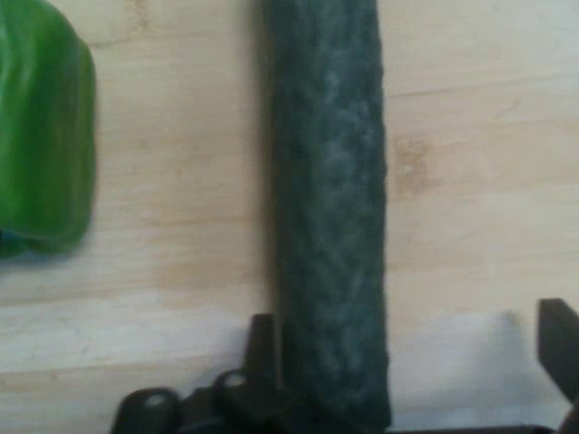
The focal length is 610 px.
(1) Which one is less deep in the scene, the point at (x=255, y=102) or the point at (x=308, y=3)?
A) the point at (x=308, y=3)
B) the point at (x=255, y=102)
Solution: A
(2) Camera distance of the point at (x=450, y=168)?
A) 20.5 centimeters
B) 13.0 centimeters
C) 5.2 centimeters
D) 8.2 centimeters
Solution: A
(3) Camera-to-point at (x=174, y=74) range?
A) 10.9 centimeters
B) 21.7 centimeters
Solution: B
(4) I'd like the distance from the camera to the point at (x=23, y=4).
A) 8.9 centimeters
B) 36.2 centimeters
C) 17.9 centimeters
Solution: C
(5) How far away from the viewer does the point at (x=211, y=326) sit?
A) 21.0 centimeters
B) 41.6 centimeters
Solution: A
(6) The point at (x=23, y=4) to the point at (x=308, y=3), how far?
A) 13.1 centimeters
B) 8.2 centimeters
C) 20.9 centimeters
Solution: B
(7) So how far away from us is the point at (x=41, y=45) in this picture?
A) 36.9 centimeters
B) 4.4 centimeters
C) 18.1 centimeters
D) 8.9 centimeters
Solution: C
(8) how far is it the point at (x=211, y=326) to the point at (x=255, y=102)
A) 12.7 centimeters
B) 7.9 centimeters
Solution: B
